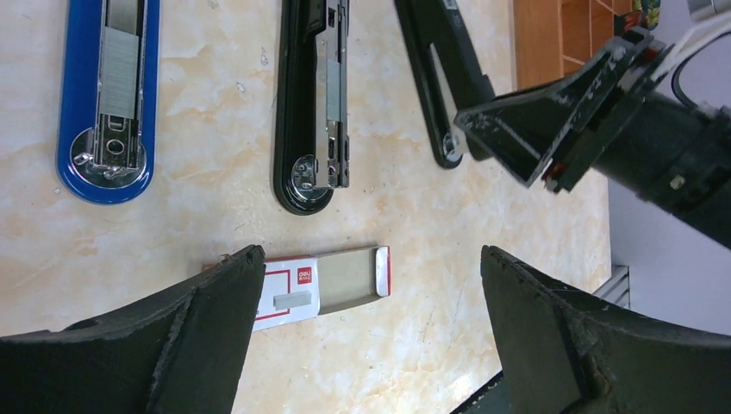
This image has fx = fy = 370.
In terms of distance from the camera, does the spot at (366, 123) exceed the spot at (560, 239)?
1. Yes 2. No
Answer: 2
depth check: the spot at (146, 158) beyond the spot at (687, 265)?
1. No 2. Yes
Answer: 1
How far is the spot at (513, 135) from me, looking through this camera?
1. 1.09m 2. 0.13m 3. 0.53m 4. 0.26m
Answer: 4
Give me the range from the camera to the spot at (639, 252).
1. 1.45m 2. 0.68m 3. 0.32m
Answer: 2
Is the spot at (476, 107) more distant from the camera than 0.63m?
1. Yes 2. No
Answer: 2
